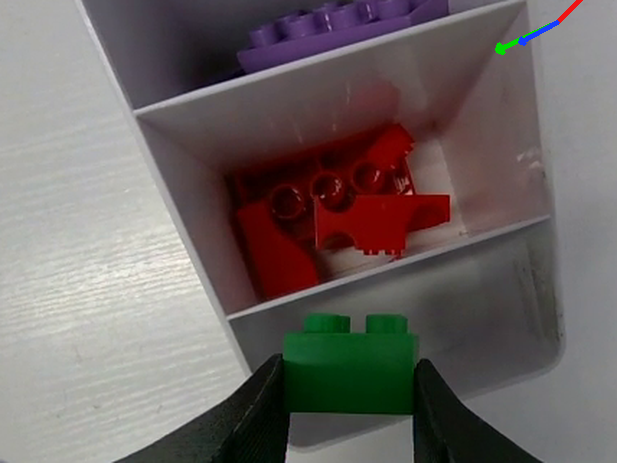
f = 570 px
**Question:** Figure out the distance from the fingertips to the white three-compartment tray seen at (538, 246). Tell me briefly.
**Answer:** 6.5 cm away.

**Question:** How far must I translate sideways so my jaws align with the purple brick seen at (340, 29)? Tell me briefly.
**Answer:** Just about 0.5 cm left.

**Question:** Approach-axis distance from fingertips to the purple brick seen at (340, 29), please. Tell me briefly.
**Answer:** That'd be 8.6 cm.

